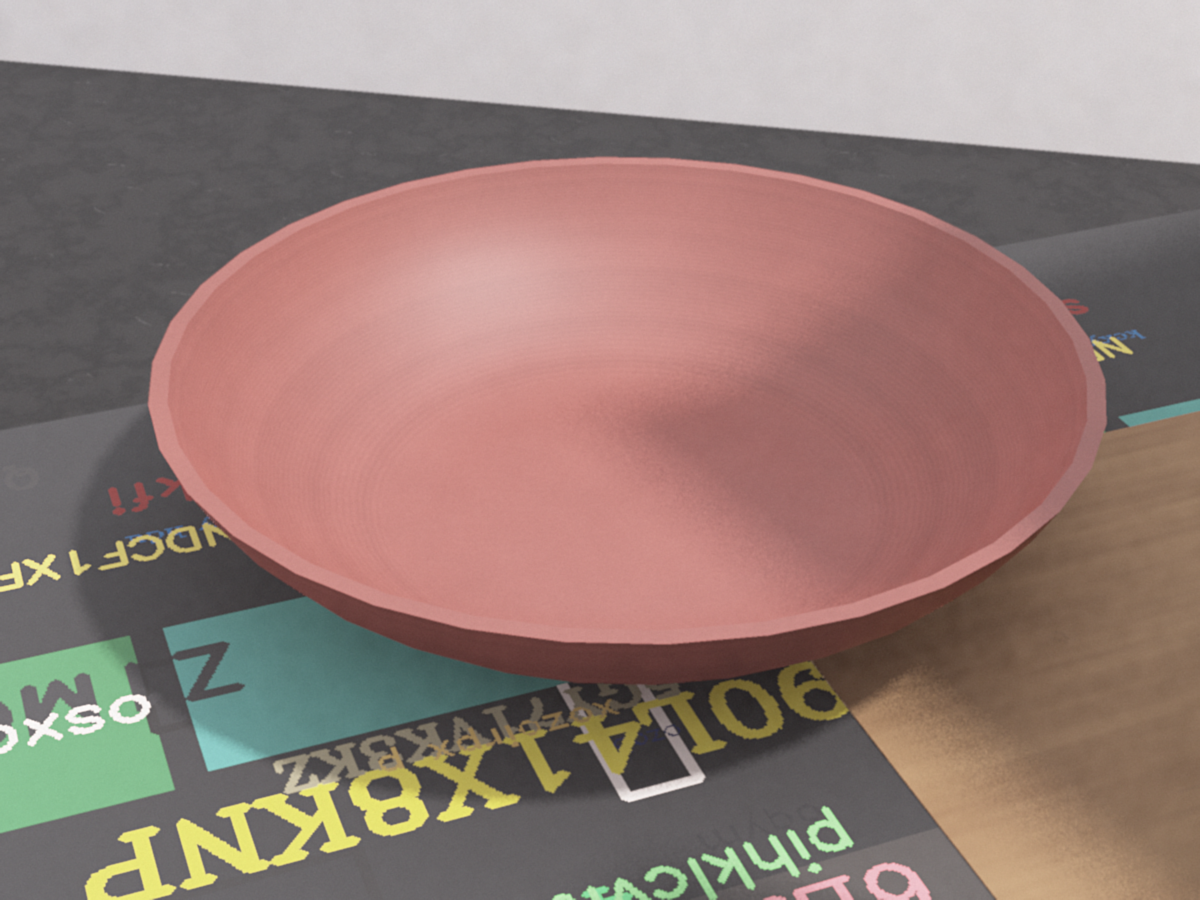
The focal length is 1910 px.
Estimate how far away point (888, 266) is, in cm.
36.9
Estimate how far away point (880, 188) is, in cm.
248.2
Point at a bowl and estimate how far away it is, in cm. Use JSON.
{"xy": [627, 415], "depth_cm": 36.2}
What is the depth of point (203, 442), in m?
0.314
